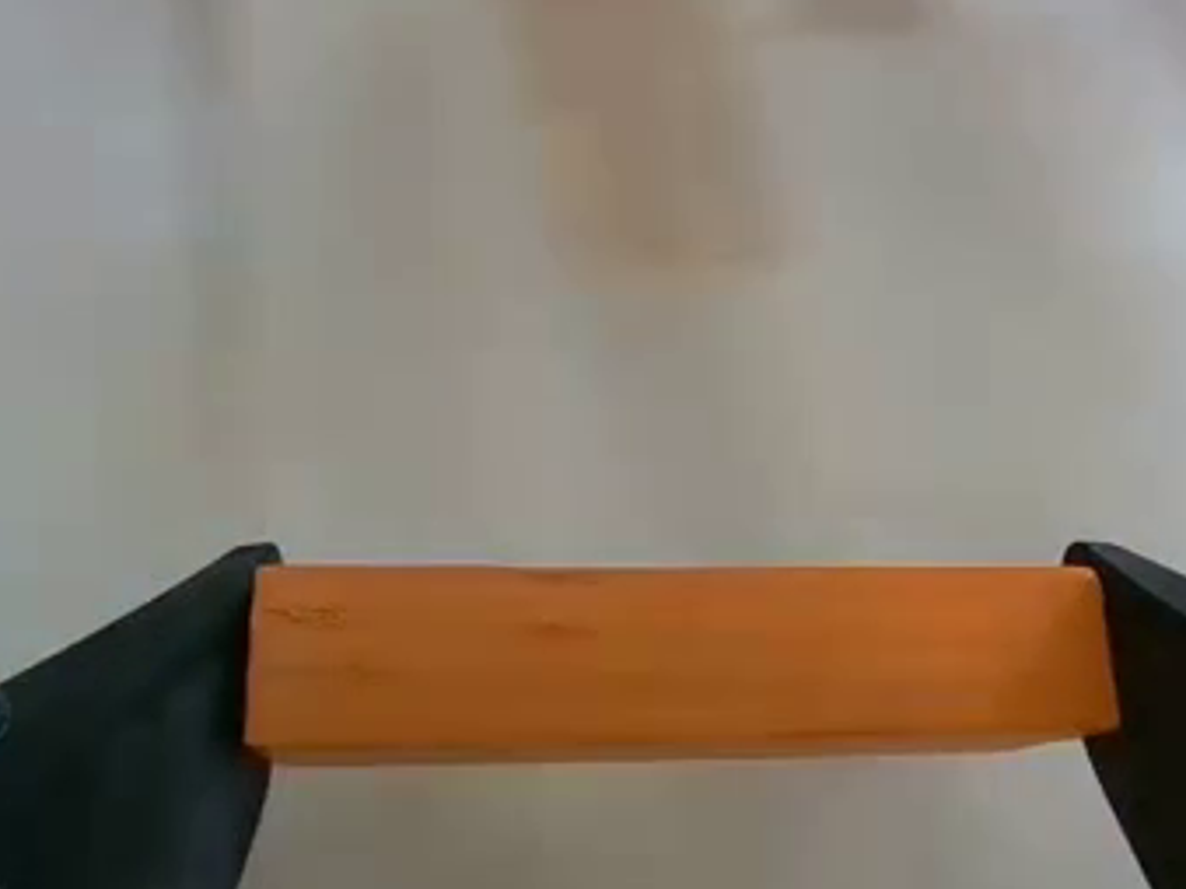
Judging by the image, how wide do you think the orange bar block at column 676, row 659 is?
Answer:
Just about 1.5 centimetres.
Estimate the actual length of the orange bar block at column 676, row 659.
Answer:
Best guess, 7.1 centimetres.
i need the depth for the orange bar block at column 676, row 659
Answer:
The depth is 8.9 centimetres.
